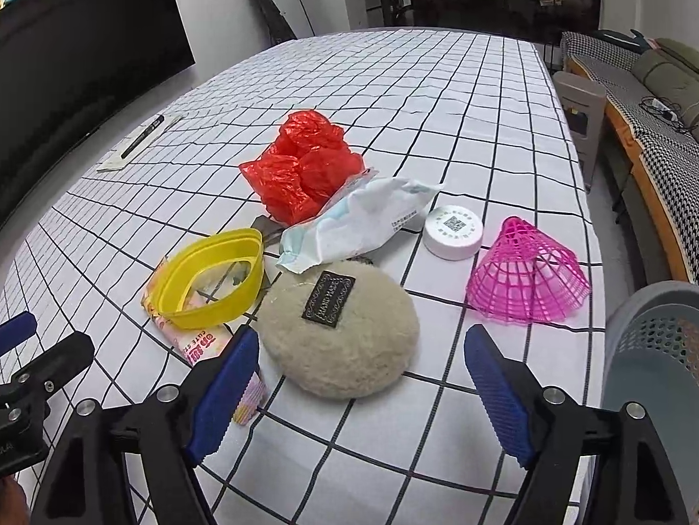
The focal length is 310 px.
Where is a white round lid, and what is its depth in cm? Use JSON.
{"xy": [453, 232], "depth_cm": 19.0}
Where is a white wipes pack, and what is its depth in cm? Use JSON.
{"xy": [360, 223], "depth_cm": 16.4}
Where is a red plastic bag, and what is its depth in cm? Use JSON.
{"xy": [304, 164], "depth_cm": 19.2}
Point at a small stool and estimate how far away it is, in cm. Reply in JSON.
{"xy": [582, 111], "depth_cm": 107.5}
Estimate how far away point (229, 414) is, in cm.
8.0
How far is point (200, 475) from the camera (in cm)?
11.8
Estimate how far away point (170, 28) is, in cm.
105.6
